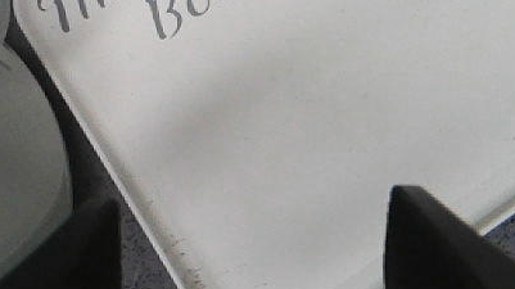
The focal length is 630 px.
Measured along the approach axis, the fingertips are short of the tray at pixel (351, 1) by 24.6 centimeters.
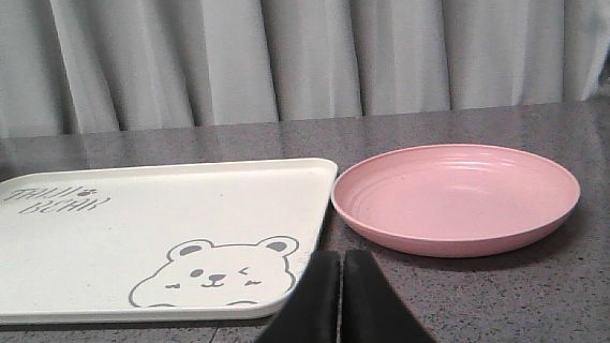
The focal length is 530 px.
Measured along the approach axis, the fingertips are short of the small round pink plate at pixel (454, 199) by 31.7 centimeters.
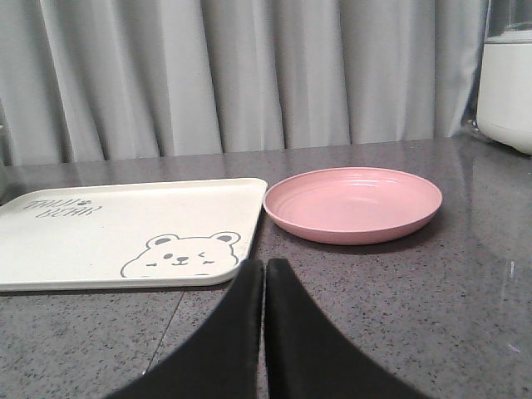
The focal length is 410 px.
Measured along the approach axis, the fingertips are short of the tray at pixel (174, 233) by 32.4 centimeters.
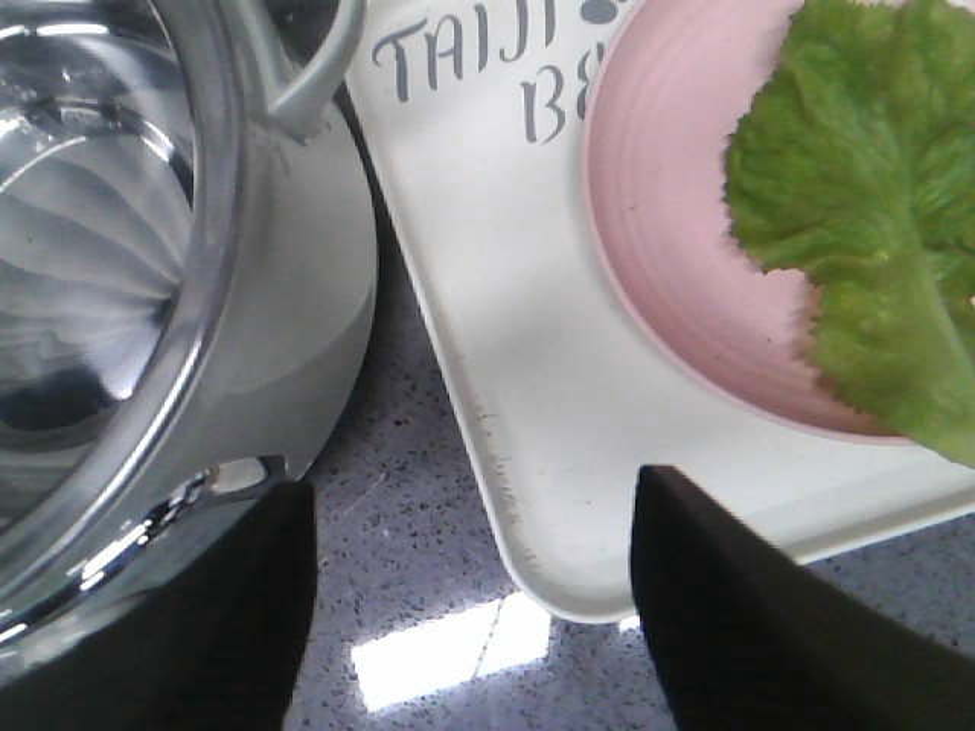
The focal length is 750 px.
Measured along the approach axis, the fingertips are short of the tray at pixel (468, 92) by 22.8 centimeters.
